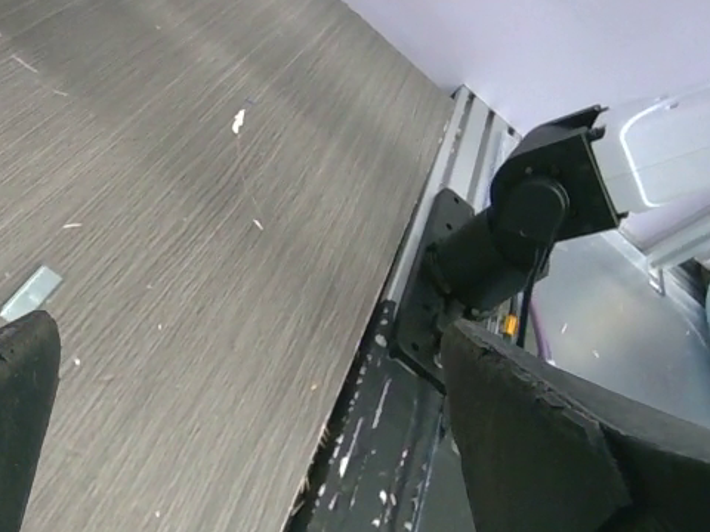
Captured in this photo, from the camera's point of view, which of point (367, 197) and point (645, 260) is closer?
point (367, 197)

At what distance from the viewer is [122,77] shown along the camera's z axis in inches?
15.63

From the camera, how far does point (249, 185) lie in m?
0.421

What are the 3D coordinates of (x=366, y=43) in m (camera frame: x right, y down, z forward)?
(0.010, -0.223, 0.644)

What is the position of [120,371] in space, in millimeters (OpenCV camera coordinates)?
(-112, 51, 294)

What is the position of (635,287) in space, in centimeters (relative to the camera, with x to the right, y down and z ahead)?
(29.0, 2.2, 72.1)

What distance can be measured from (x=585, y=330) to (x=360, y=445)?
1.013ft

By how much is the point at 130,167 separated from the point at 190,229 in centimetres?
5.1

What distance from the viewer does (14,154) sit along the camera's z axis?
31.5 centimetres

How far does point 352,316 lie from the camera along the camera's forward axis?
42.0cm

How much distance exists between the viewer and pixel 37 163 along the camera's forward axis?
1.054 ft

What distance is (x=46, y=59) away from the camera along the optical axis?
362 mm

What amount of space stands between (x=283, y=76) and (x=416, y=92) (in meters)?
0.183

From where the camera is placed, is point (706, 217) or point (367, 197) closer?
point (367, 197)

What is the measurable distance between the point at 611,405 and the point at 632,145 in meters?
0.318

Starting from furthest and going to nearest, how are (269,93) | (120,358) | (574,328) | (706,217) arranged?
1. (706,217)
2. (574,328)
3. (269,93)
4. (120,358)

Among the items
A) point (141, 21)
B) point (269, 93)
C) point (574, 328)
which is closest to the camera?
point (141, 21)

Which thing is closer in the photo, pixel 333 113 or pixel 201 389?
pixel 201 389

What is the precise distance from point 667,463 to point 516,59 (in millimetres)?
688

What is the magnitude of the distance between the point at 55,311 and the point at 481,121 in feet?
1.755

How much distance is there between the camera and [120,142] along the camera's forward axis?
367 mm

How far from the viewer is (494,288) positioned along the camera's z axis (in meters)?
0.459

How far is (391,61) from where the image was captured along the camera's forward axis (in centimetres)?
65.7
